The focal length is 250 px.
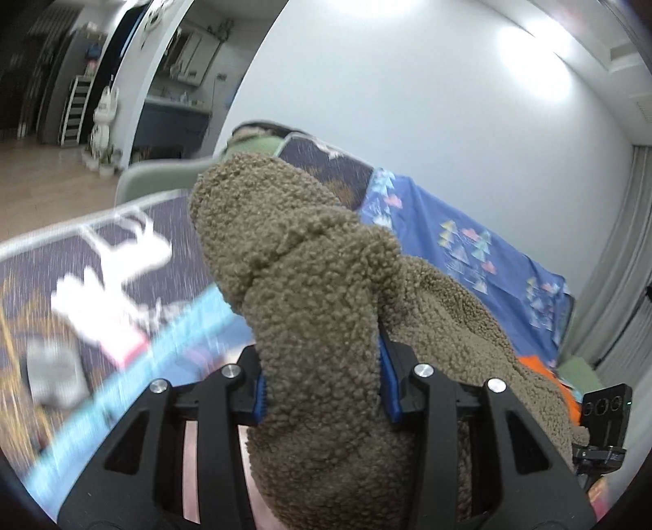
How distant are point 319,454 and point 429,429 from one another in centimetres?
4.0

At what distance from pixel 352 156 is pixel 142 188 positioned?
2.898 feet

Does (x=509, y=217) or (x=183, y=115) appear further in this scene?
(x=183, y=115)

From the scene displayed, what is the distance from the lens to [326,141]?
3.862ft

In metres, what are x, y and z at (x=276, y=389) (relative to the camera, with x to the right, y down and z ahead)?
(-0.017, 0.043, 0.074)

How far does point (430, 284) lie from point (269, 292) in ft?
0.291

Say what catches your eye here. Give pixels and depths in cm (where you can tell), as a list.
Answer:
- orange garment (533, 363)
- dark deer-print blanket (101, 253)
- blue patterned sheet (468, 245): 101.4 cm
- thick brown fleece garment (310, 292): 8.2 cm

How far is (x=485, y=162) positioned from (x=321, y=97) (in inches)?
36.21

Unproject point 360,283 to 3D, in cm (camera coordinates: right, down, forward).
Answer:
(1.2, 0.8, 8.8)

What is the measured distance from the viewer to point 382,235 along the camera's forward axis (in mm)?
95

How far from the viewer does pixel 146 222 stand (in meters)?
0.447

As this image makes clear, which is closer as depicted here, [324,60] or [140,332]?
[140,332]

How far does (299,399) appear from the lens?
7.3cm

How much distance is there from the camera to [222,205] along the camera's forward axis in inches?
3.85

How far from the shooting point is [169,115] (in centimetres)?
189.4

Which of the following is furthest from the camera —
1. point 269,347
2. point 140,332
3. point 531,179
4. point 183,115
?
point 183,115

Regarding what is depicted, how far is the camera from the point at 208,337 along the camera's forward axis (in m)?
0.350

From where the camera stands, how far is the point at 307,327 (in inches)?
3.11
